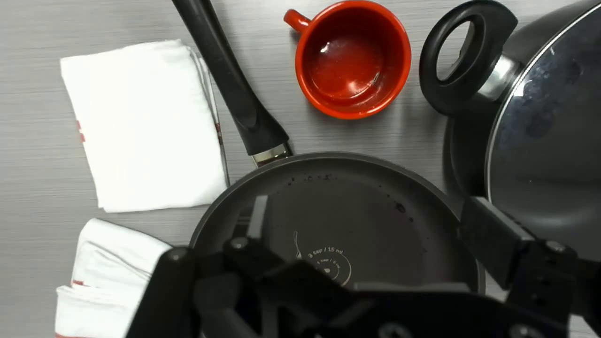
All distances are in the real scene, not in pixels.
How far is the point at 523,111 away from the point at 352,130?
160 millimetres

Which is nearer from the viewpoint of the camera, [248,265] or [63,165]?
[248,265]

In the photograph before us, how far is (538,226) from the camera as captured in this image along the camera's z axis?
1.212 feet

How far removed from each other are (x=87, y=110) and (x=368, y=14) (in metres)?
0.306

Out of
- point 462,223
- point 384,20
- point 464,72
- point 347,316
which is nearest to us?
point 347,316

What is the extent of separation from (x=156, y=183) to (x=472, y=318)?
0.364m

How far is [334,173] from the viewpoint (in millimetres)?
375

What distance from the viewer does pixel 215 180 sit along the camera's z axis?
0.382 metres

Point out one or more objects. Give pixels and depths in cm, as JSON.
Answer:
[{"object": "pan handle", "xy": [230, 80], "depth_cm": 29.3}, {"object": "black frying pan", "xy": [357, 202], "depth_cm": 38.6}]

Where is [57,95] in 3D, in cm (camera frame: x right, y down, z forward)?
(-26.5, -8.2, 37.6)

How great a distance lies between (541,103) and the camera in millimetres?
243

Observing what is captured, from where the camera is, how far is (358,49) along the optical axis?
34.3 centimetres

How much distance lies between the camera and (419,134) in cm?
36.3

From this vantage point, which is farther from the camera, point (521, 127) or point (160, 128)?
point (160, 128)

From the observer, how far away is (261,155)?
1.086ft

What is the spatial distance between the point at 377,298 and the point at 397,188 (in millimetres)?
290

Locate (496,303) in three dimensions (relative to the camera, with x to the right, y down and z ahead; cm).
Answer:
(5.2, 3.5, 9.1)

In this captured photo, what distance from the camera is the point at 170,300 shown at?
0.089 meters
